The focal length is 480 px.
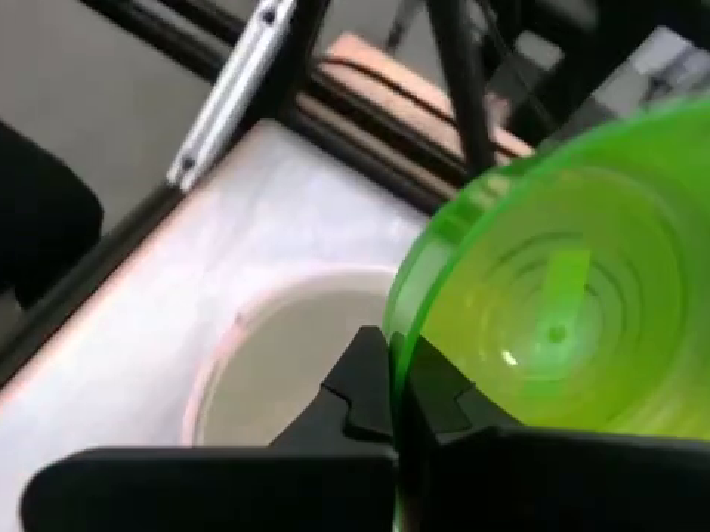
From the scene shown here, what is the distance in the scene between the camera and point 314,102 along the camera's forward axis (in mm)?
420

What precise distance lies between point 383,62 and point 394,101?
0.192ft

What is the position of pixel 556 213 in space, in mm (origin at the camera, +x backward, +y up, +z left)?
(-127, 13, -52)

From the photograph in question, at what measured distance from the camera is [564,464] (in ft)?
0.120

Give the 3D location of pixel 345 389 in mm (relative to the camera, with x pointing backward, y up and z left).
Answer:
(-73, -19, 2)

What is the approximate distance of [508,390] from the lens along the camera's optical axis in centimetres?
14.3

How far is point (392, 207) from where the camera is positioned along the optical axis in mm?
406

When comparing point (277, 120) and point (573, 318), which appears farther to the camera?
point (277, 120)

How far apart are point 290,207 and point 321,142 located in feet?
0.245

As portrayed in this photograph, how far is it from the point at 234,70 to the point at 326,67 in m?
0.145

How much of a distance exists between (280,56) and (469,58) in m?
0.140

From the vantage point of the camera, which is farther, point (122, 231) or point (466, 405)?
point (122, 231)

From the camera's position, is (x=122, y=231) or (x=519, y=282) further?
(x=122, y=231)

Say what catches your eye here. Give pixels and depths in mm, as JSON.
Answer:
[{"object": "green bowl", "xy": [587, 296], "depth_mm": 138}, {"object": "cream-white bowl", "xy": [293, 348], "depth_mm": 254}]

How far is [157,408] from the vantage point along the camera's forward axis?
26.3cm

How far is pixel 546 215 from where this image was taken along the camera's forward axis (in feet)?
0.415

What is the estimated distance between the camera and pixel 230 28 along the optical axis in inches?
15.10

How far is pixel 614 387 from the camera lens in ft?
0.488
